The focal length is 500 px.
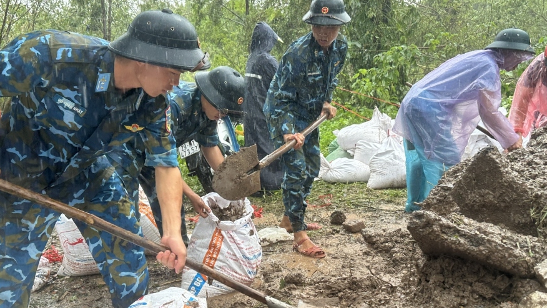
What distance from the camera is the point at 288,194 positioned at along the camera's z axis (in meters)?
3.71

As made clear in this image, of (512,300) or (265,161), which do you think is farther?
(265,161)

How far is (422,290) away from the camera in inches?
83.5

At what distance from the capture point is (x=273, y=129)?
146 inches

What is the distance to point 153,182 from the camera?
11.2 feet

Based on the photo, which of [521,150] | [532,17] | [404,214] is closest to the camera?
[521,150]

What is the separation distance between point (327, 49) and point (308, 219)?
1.73m

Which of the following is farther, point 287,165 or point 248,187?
point 287,165

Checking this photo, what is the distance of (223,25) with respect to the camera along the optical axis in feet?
53.6

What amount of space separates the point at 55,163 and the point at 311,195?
371 centimetres

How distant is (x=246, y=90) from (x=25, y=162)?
11.6ft

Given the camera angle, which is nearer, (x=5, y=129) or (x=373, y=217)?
(x=5, y=129)

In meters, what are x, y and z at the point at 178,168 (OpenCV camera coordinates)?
(-0.43, 0.07, 2.24)

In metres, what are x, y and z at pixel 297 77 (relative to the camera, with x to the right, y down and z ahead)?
(0.18, -0.56, 3.66)

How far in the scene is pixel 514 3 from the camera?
1496 cm

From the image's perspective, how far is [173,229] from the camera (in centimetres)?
209

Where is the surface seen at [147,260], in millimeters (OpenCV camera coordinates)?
(-927, 783, 3620)

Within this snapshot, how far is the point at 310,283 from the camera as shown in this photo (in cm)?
284

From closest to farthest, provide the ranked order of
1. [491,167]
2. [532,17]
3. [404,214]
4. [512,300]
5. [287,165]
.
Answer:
[512,300]
[491,167]
[287,165]
[404,214]
[532,17]

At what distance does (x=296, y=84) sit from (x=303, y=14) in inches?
323

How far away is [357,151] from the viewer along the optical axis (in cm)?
622

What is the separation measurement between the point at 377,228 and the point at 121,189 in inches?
84.6

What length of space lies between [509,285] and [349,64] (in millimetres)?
8880
